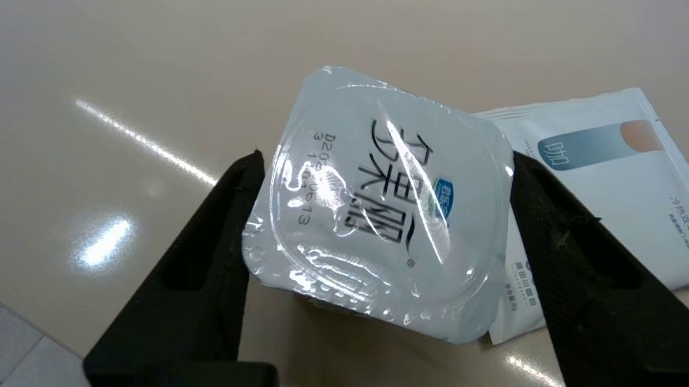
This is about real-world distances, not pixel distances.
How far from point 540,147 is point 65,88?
0.207 m

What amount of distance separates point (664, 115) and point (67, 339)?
0.277 meters

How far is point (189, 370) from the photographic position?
0.062m

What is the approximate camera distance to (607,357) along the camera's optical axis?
0.071 metres

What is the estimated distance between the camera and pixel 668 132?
0.629 feet

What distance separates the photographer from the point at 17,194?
0.508 feet

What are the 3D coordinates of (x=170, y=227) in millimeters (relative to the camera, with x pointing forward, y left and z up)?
(156, 65, -13)

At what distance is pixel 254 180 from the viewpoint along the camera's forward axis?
0.104 metres

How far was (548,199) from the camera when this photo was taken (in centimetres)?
9.7

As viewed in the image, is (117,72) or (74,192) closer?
(74,192)

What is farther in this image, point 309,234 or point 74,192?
point 74,192

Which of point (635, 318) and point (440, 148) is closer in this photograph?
point (635, 318)

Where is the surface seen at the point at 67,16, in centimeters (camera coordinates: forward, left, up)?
(19.2, 12.9, 8.2)

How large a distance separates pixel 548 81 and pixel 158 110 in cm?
18.6

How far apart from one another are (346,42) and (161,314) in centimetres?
16.6

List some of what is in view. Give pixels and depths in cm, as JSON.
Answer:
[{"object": "cup", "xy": [382, 202], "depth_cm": 9.2}]

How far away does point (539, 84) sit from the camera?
20.4 cm

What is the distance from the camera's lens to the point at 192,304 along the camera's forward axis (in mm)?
73
